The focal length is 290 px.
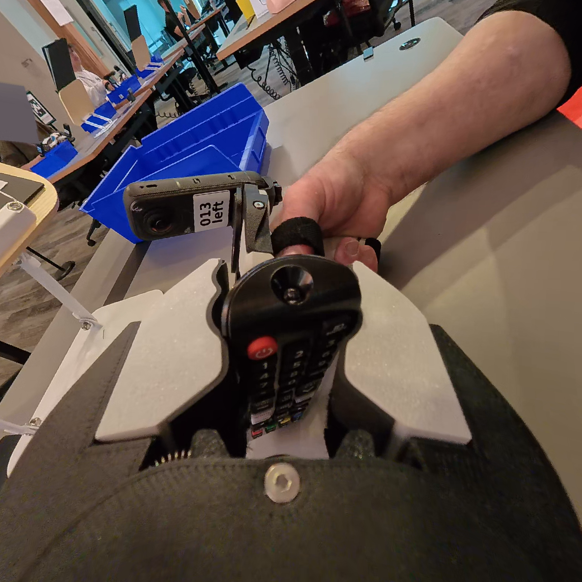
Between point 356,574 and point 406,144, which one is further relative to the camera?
point 406,144

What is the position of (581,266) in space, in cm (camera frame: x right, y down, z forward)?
(19.3, -1.7, 19.8)

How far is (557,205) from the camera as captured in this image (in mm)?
229

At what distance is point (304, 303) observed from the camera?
82 mm

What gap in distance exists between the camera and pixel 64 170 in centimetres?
193.2

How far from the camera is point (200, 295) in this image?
0.100 metres

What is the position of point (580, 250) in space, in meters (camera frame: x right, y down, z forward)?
(0.198, -0.029, 0.204)

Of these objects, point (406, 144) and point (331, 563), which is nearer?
point (331, 563)

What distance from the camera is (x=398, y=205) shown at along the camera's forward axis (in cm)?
30.2

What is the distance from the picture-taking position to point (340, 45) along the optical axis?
184.8 centimetres

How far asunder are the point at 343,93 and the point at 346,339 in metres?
0.576

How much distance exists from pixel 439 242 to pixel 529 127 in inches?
5.96

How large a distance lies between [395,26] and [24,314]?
14.434ft

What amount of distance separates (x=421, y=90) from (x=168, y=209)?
223 mm

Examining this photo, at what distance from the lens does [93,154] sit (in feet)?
6.195

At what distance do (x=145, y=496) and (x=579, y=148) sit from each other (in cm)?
36.6

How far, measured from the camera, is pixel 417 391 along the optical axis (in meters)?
0.070

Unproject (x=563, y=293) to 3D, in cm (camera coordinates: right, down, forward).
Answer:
(17.7, 0.1, 19.4)

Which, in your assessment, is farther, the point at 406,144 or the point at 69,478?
the point at 406,144

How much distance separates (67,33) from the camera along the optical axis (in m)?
3.182

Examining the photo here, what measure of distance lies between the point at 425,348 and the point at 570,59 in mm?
301
